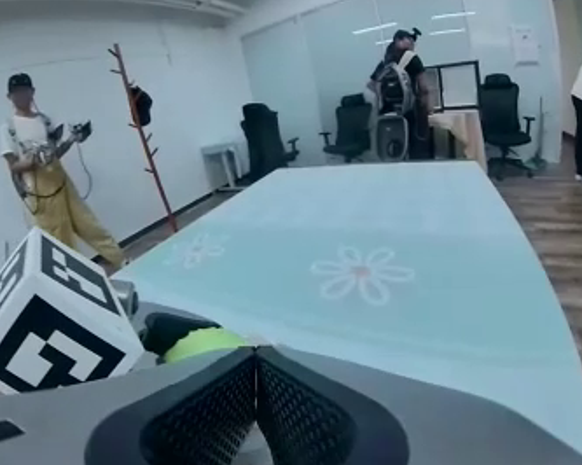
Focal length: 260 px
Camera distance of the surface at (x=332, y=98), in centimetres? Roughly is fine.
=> The depth is 325 centimetres.
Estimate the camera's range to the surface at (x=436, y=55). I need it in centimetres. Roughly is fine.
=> Approximately 251 centimetres.
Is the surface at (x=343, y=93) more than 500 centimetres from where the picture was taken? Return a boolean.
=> False
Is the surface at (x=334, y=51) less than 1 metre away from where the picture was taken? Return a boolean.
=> False
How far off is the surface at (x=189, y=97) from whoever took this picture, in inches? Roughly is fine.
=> Depth: 115 inches.
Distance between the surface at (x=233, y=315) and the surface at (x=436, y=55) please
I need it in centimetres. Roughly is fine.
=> Around 351 centimetres.
